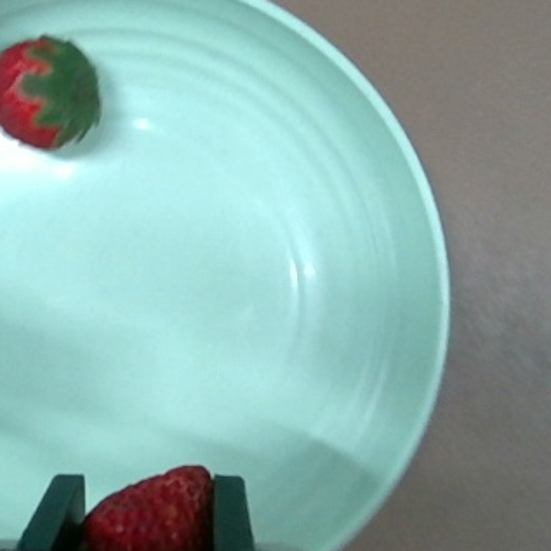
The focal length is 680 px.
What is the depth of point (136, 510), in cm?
13.8
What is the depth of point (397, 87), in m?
0.21
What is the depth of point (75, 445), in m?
0.22
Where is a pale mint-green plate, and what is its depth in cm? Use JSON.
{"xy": [207, 285], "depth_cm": 21.7}
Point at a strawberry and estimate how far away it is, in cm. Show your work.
Location: (37, 94)
Edges: (3, 52), (84, 133)
Size in pixels = √((84 − 3)² + (133 − 52)²) = 115 px
True size ≈ 3.1 cm
Distance = focal length × true size / size in pixels = 680 × 3.1 / 115 = 18.3 cm
